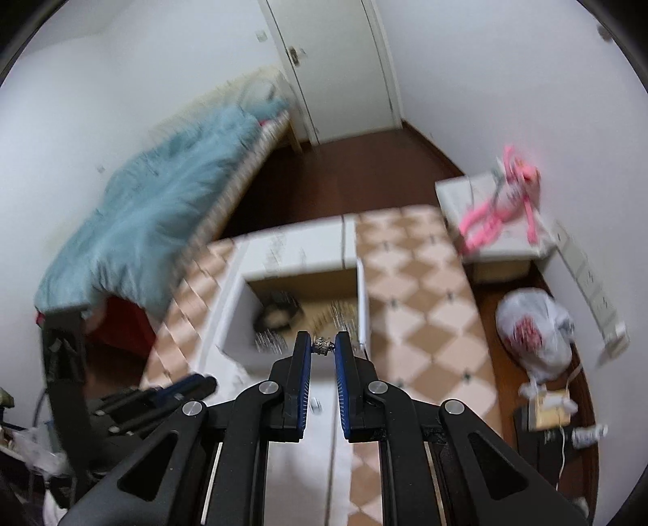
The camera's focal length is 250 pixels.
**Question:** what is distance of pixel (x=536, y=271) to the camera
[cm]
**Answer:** 65.7 centimeters or so.

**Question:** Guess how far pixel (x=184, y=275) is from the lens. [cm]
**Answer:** The depth is 60.6 centimeters.

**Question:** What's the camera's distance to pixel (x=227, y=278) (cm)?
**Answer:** About 47.9 centimeters.

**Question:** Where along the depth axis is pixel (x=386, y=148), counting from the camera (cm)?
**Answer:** 178.0 centimeters from the camera.

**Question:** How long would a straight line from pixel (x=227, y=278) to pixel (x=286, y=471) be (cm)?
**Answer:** About 37.1 centimeters.

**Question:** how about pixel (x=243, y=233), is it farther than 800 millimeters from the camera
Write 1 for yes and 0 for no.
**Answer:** 1

